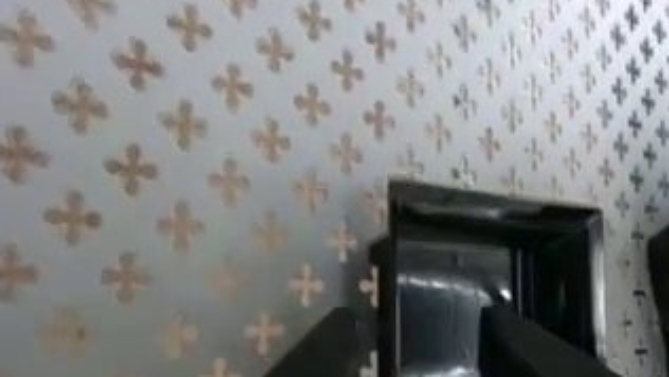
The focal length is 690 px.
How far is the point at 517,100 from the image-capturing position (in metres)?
0.163

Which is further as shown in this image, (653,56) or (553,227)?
(653,56)

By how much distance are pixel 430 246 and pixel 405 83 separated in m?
0.034

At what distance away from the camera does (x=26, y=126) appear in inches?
3.76

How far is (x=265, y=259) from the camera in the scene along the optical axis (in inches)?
4.56

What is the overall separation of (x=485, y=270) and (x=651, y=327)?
79mm

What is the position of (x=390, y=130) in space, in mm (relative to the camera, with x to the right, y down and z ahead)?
(11, -11, 137)

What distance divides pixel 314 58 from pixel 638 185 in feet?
0.371

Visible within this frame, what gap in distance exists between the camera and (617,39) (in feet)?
0.633

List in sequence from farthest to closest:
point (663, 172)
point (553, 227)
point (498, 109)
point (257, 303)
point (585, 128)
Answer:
point (663, 172) → point (585, 128) → point (498, 109) → point (553, 227) → point (257, 303)

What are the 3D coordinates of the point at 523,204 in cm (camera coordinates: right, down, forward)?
(3.6, 0.3, 12.8)

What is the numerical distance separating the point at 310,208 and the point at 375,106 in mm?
26

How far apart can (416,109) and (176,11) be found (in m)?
0.052

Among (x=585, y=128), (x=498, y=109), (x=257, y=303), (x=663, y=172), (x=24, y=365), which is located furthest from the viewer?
(x=663, y=172)

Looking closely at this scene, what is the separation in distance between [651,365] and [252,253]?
0.426 feet

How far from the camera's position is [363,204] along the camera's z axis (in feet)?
0.427

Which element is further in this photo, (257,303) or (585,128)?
(585,128)

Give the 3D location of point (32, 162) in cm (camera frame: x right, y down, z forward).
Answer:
(-4.1, -0.3, 9.5)

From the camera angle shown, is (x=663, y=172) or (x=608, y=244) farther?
(x=663, y=172)

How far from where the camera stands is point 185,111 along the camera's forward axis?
0.111 meters

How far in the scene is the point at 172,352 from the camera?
104 millimetres

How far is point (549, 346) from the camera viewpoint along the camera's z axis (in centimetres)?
8.8

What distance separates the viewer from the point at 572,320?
0.453 feet
